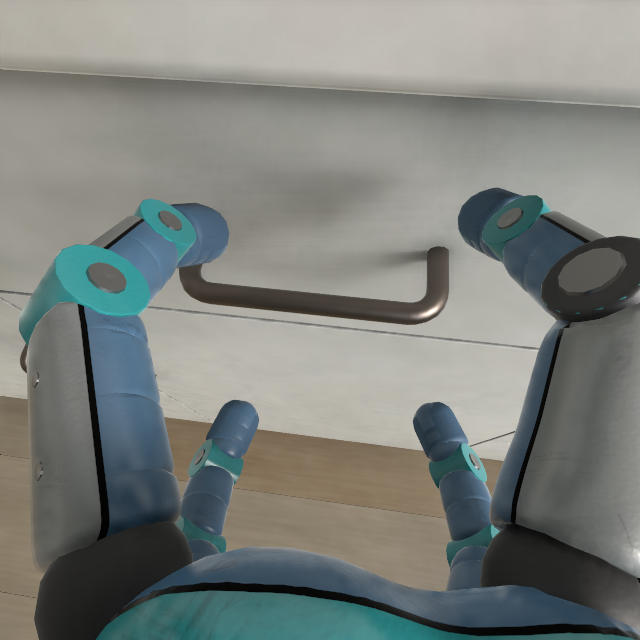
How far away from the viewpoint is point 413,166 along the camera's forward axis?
0.376ft

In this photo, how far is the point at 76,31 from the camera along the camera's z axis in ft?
0.213

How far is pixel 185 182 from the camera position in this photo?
0.134 meters

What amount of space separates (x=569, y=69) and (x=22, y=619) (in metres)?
1.044

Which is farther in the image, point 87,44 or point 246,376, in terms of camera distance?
point 246,376

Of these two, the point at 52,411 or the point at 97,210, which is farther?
the point at 97,210

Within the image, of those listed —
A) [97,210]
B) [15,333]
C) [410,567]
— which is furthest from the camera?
[410,567]

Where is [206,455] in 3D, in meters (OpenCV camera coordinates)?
(-0.038, 0.045, 0.129)

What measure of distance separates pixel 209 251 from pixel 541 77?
0.077m

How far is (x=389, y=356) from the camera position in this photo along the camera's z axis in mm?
270

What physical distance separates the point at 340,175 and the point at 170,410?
63.6 cm

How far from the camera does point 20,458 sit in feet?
2.684

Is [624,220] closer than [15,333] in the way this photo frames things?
Yes

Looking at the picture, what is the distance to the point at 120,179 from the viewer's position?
0.449ft

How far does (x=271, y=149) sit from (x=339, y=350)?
17.5 centimetres

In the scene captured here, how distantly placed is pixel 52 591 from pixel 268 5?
0.259 feet

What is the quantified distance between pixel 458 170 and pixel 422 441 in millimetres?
91

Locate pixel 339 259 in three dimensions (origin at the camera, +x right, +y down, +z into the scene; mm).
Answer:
(8, -26, 166)

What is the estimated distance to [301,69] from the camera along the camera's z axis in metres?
0.066

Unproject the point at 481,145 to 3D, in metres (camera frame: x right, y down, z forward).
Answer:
(0.044, -0.047, 0.105)

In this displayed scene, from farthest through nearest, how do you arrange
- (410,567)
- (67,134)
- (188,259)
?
(410,567) > (67,134) > (188,259)

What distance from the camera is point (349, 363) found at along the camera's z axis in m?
0.296

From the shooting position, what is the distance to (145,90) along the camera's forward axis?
10.3 centimetres
